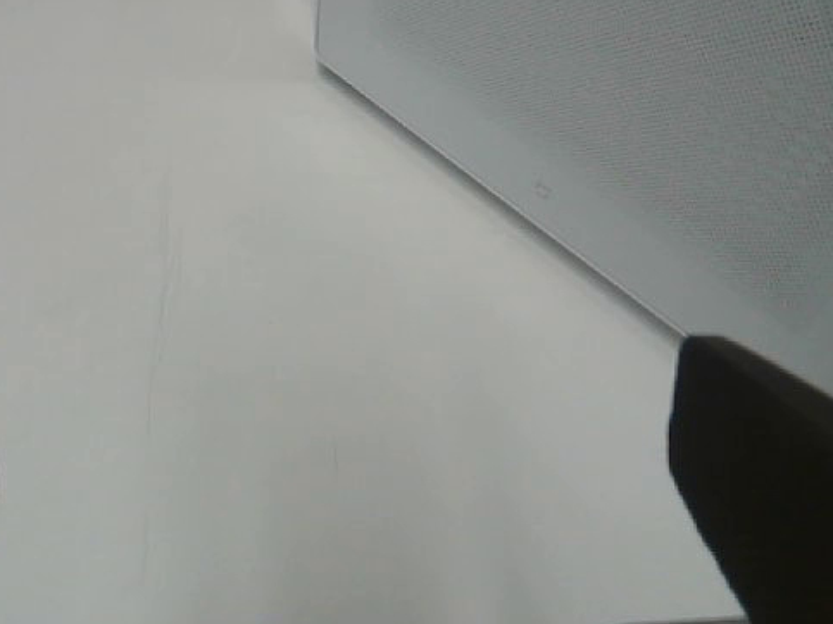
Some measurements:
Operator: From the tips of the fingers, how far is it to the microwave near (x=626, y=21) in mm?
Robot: 288 mm
